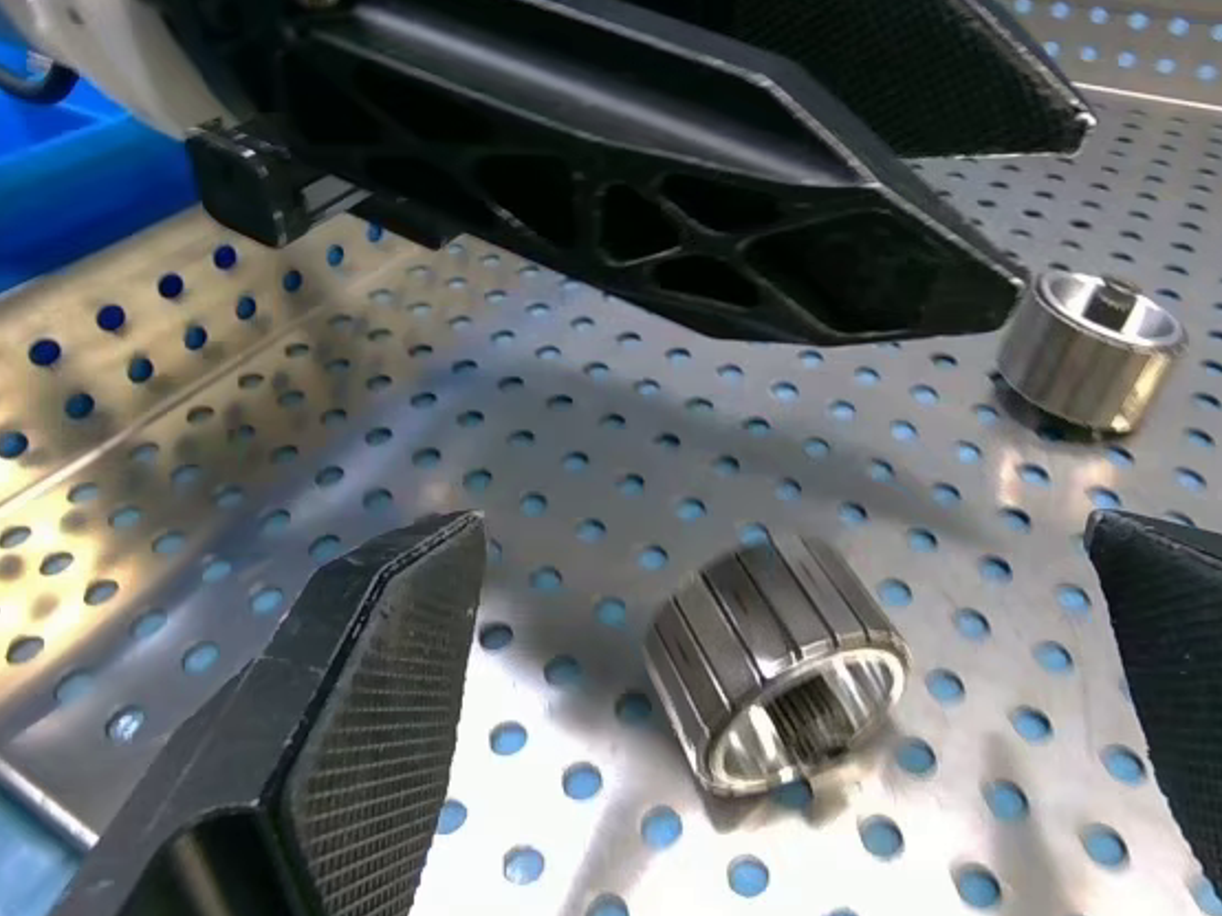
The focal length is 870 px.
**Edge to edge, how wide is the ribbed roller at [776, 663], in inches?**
roughly 1.4 inches

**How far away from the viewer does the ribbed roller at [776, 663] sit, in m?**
roughly 0.118 meters

